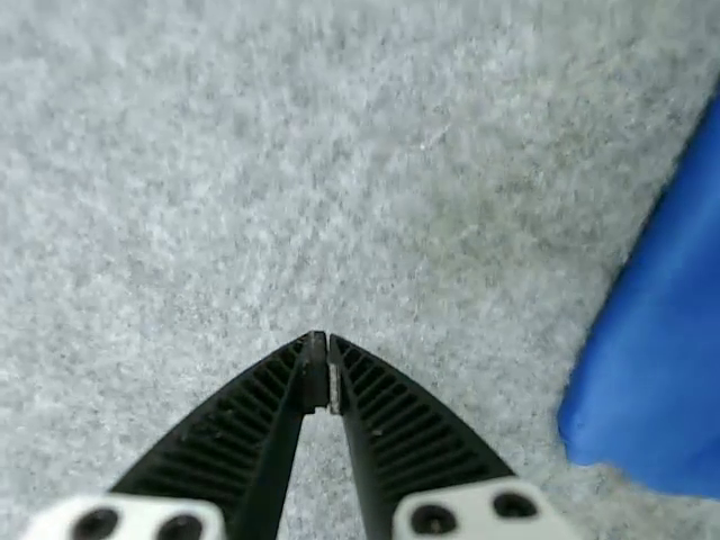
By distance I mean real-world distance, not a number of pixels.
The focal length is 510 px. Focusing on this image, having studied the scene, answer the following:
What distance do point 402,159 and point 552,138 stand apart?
4.5cm

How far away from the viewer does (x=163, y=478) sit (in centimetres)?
8.1

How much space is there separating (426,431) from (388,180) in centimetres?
8.6

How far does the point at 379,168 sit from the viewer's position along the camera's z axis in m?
0.157

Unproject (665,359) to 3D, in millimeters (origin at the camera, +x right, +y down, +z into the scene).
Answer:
(102, 30, 165)

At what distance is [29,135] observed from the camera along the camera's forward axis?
6.08 inches

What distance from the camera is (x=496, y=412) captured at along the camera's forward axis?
187 mm

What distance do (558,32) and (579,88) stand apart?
0.017 m

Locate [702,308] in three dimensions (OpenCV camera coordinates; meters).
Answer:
(0.108, 0.013, 0.156)

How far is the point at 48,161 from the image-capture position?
15.7 centimetres

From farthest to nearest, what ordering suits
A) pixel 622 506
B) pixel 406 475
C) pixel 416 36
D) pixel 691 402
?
pixel 622 506, pixel 691 402, pixel 416 36, pixel 406 475

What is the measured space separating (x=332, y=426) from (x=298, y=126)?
0.355 feet

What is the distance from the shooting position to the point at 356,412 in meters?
0.101

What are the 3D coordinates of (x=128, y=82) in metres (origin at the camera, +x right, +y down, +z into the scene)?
(-0.063, -0.053, 0.149)

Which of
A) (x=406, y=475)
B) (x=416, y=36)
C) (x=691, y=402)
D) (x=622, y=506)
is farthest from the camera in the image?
(x=622, y=506)

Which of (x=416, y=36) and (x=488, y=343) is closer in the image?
(x=416, y=36)

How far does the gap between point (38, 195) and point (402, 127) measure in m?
0.114

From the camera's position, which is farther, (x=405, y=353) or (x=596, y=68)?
(x=405, y=353)

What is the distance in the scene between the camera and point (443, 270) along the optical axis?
6.62 inches

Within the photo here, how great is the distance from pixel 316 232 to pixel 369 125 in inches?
1.45

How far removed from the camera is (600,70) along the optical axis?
14.7 cm

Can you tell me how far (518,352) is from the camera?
0.179 metres

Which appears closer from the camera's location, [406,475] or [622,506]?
[406,475]
